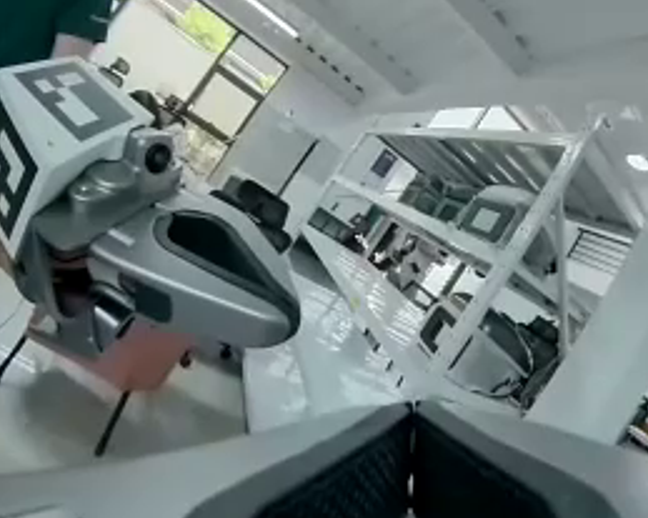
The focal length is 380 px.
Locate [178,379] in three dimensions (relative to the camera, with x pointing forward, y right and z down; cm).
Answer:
(232.5, -90.1, 73.0)

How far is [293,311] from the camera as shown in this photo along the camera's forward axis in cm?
19.7

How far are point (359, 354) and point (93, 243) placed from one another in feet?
7.09

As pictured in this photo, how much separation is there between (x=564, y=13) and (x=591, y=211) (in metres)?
1.28

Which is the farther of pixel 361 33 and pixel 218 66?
pixel 218 66

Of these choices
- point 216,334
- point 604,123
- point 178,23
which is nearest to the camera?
point 216,334

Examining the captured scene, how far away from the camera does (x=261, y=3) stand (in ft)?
13.15

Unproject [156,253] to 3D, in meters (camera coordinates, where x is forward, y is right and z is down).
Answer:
(0.185, -0.081, -0.002)

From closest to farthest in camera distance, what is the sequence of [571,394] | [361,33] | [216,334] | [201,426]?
[216,334], [571,394], [201,426], [361,33]

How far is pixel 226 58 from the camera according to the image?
17.446 feet

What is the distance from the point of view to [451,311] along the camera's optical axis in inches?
52.19

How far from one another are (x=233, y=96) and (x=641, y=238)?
567.6 cm

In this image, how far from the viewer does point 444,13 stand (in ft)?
7.94

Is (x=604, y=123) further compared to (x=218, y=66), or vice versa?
(x=218, y=66)

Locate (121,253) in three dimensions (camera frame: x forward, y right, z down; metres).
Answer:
(0.178, -0.096, -0.001)

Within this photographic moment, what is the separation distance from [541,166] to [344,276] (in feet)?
3.68

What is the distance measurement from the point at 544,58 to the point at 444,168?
1157 mm

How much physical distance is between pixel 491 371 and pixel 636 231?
2.687 ft

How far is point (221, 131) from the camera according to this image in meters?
5.60

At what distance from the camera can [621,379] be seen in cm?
91.4

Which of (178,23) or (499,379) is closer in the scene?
(499,379)

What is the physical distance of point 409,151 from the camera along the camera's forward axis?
2317 millimetres

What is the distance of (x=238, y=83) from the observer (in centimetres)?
548.8
